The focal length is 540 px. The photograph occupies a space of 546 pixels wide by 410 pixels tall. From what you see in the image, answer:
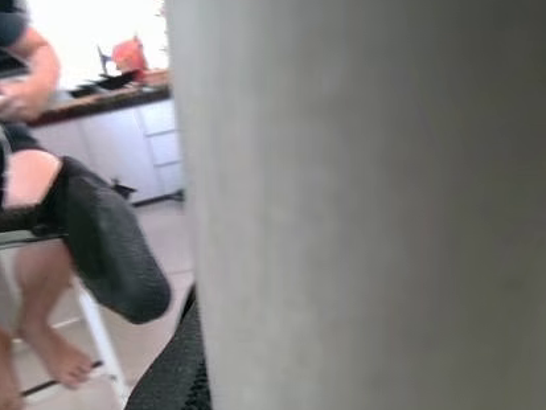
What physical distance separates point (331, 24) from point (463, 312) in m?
0.033

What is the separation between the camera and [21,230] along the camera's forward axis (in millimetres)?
167

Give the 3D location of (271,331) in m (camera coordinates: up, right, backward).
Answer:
(-0.015, 0.000, -0.063)

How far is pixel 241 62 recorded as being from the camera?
0.058m

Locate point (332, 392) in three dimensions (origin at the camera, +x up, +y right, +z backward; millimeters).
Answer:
(-22, 7, -62)

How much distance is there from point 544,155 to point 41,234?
14.1cm

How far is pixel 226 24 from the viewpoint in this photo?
0.190 feet

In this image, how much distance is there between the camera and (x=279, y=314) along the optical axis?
0.062 m

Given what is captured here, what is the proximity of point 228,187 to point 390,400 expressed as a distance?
0.102 feet

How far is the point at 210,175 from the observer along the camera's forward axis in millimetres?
65

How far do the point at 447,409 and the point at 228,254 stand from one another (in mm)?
31

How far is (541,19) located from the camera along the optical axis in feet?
0.159

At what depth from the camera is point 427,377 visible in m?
0.058

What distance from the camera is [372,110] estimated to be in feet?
0.175

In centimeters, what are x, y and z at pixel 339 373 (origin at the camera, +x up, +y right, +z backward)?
(-2.0, 0.8, -6.1)

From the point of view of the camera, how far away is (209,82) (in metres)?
0.061
